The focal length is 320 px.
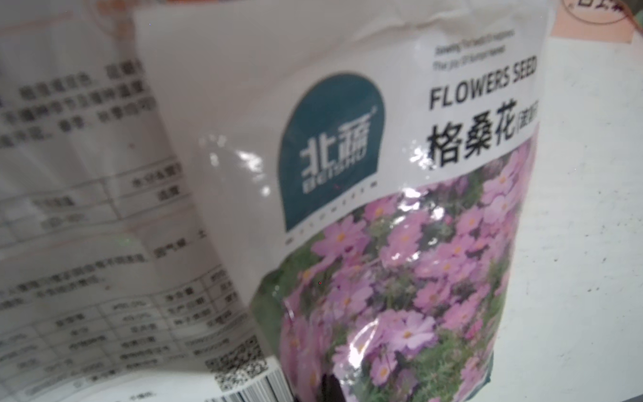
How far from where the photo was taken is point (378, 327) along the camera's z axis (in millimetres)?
96

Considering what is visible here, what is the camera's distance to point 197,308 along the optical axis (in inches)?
3.41

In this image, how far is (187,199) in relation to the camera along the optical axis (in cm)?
7.4

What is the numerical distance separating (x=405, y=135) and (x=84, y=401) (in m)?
0.11

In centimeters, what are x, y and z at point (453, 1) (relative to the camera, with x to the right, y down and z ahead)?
(2.7, -3.9, 6.8)

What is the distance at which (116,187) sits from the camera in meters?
0.07

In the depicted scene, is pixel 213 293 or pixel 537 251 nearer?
pixel 213 293

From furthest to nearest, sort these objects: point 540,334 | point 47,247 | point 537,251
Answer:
point 540,334
point 537,251
point 47,247

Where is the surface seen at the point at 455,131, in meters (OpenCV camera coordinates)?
(0.032, -0.015, 0.077)

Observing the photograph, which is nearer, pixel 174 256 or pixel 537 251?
pixel 174 256

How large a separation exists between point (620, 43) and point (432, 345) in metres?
0.11

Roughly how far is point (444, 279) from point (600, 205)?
96mm

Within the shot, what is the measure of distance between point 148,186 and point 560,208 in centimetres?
14.9

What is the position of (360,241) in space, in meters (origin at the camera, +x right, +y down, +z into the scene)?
(0.010, 0.009, 0.080)

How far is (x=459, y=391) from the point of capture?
125 millimetres

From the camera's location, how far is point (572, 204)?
0.13 meters

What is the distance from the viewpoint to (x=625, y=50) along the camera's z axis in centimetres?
11.1

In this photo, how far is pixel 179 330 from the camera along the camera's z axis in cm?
8.8

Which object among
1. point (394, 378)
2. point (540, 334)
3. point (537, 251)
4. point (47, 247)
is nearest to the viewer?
point (47, 247)

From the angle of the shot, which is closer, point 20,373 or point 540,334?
point 20,373

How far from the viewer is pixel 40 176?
0.06 metres

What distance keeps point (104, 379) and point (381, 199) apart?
0.09 metres

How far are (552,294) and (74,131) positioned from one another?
0.19 metres
